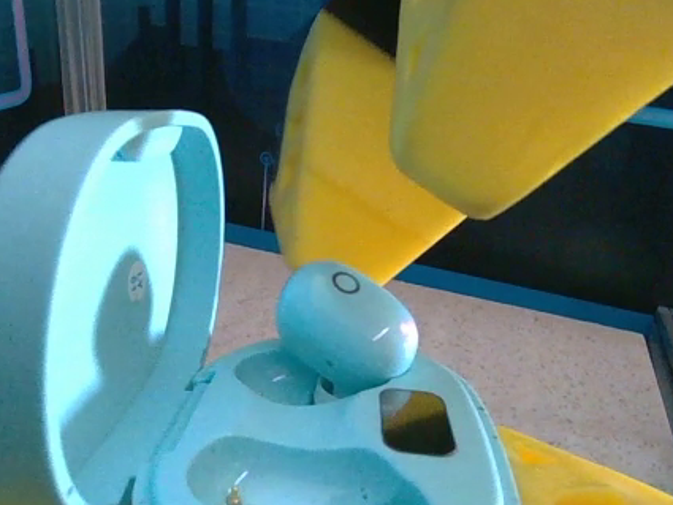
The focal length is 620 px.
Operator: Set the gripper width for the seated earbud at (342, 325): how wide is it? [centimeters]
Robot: approximately 2.0 centimeters
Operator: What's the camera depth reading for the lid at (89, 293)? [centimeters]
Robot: approximately 7.0 centimeters
